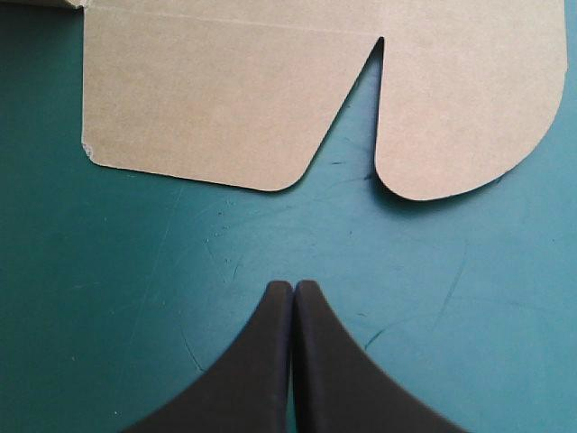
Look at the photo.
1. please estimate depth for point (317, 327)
92 millimeters.
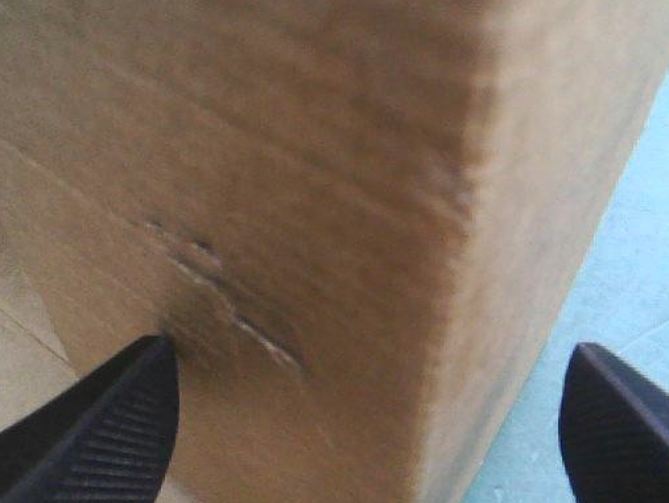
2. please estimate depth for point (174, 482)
205 millimeters.
